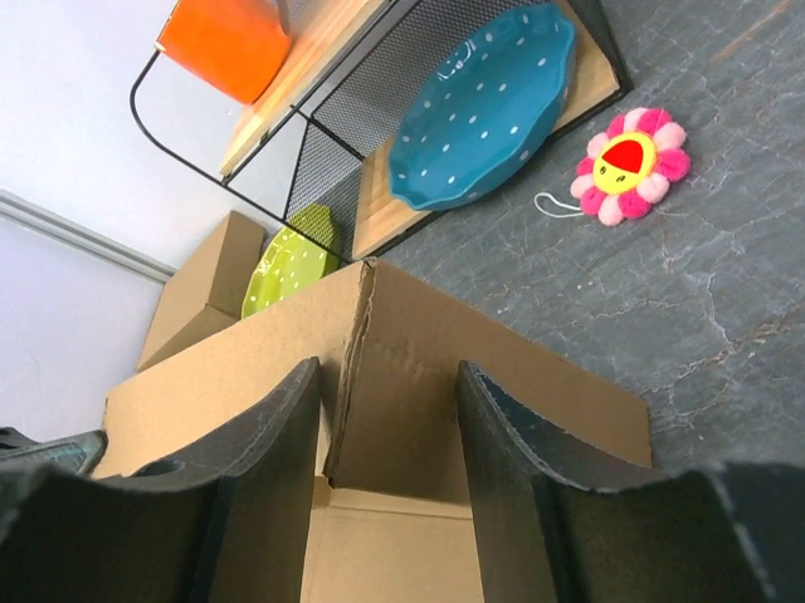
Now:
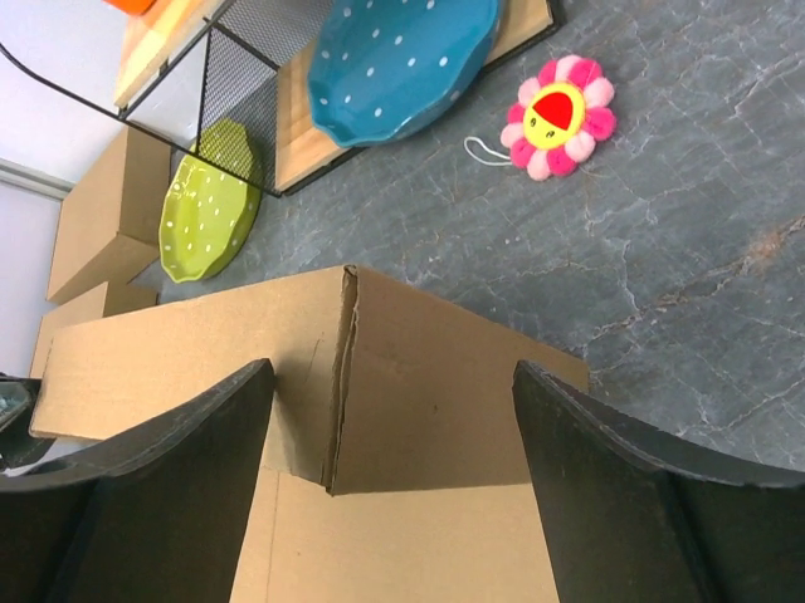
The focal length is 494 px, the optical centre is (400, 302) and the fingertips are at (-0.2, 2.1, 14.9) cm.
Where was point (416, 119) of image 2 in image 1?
[487, 178]
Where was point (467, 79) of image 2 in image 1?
[536, 141]
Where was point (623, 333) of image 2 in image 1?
[715, 369]
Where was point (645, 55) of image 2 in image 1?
[717, 103]
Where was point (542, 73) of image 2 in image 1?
[611, 127]
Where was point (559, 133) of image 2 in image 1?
[630, 177]
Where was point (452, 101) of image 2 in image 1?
[522, 161]
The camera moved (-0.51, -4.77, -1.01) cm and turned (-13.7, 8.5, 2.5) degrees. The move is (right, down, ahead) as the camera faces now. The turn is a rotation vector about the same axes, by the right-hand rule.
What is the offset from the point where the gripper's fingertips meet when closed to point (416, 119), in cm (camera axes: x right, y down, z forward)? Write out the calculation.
Same point in image 1: (487, 178)
Lens distortion: small
Without the rotation = (487, 178) rotated by (13.7, -8.5, -2.5) degrees = (409, 42)
Parallax in y = 42 - 119 = -77 px
Pixels from centre = 42 - 302 = -260 px
Depth = (focal length * move down - pixels from centre * move ahead) / parallax = (494 * (-4.77) - (-260) * (-1.01)) / (-77) = (-2356.38 - 262.6) / (-77) = -2618.98 / (-77) = 34.0 cm
Right of the camera = (x - centre x) * depth / focal length = (416 - 400) * 34.0 / 494 = 1.1 cm
Down from the camera = (y - centre y) * depth / focal length = (119 - 302) * 34.0 / 494 = -12.6 cm
Offset = (right, down, depth) - fingertips = (1.1, -12.6, 34.0) - (-0.2, 2.1, 14.9) = (1.3, -14.7, 19.1) cm
Between the fingers? no
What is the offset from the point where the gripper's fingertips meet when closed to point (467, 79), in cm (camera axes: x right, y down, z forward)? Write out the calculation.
Same point in image 1: (536, 141)
Lens distortion: small
Without the rotation = (536, 141) rotated by (13.7, -8.5, -2.5) degrees = (460, -1)
Parallax in y = -1 - 79 = -80 px
Pixels from centre = -1 - 302 = -303 px
Depth = (focal length * move down - pixels from centre * move ahead) / parallax = (494 * (-4.77) - (-303) * (-1.01)) / (-80) = (-2356.38 - 306.03) / (-80) = -2662.41 / (-80) = 33.3 cm
Right of the camera = (x - centre x) * depth / focal length = (467 - 400) * 33.3 / 494 = 4.5 cm
Down from the camera = (y - centre y) * depth / focal length = (79 - 302) * 33.3 / 494 = -15.0 cm
Offset = (right, down, depth) - fingertips = (4.5, -15.0, 33.3) - (-0.2, 2.1, 14.9) = (4.7, -17.1, 18.4) cm
Between the fingers? no
